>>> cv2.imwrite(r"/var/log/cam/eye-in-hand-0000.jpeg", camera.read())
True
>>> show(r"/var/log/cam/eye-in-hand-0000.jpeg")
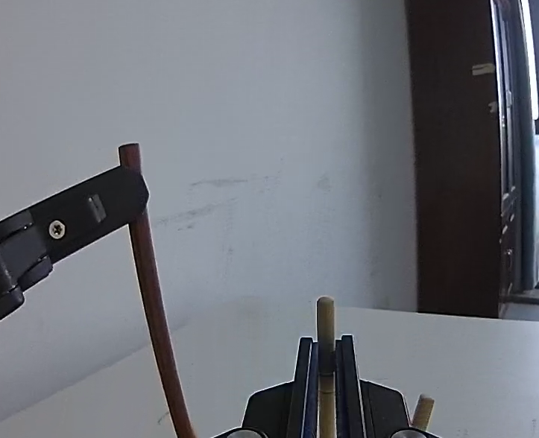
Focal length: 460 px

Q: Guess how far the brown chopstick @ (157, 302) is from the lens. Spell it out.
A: fifteen centimetres
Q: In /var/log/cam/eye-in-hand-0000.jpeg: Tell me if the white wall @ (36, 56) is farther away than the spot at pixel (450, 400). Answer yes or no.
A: yes
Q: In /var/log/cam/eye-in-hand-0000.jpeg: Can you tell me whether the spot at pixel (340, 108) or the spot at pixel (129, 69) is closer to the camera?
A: the spot at pixel (129, 69)
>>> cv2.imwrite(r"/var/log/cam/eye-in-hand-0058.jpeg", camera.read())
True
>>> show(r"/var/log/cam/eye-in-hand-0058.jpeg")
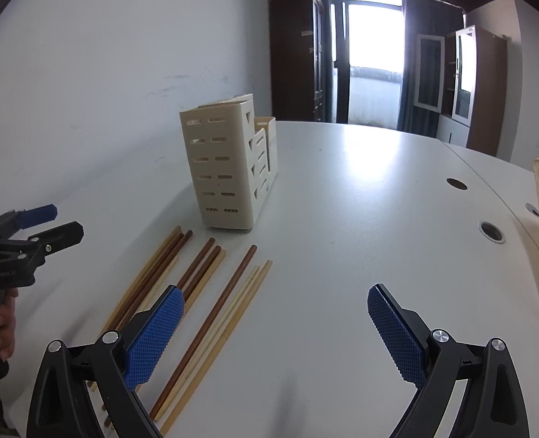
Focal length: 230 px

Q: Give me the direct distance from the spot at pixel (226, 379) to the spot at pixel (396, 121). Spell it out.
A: three hundred forty-five centimetres
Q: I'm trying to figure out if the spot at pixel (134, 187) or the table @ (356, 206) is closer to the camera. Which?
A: the table @ (356, 206)
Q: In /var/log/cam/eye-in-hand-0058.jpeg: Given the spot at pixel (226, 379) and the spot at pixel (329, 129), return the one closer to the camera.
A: the spot at pixel (226, 379)
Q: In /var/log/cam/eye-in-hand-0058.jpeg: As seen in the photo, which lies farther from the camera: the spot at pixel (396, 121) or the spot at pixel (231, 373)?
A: the spot at pixel (396, 121)
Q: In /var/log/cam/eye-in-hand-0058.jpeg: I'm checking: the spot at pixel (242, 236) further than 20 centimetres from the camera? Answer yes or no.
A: yes
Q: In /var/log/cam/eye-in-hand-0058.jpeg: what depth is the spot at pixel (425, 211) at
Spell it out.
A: thirty centimetres
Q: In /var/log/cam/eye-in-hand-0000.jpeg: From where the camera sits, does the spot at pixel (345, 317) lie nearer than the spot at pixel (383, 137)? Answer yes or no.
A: yes
